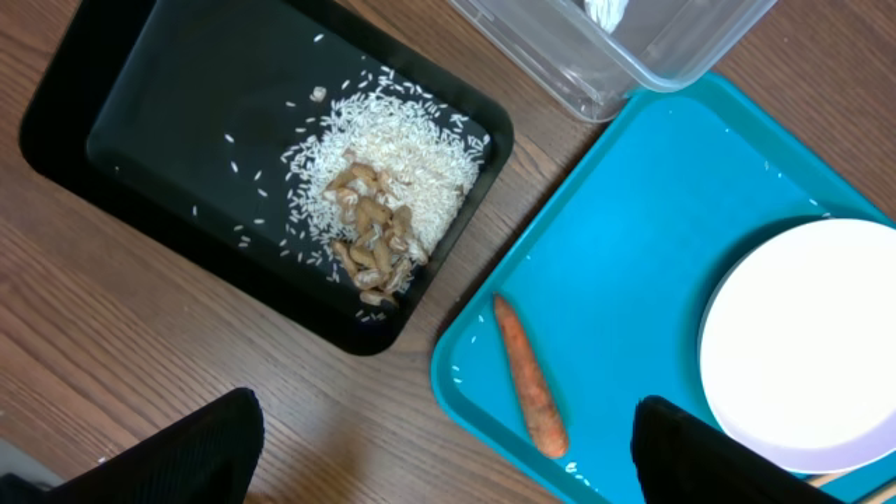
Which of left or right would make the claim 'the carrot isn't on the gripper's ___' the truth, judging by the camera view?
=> left
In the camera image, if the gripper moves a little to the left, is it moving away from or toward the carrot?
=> away from
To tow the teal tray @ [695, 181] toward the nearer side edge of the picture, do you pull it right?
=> yes
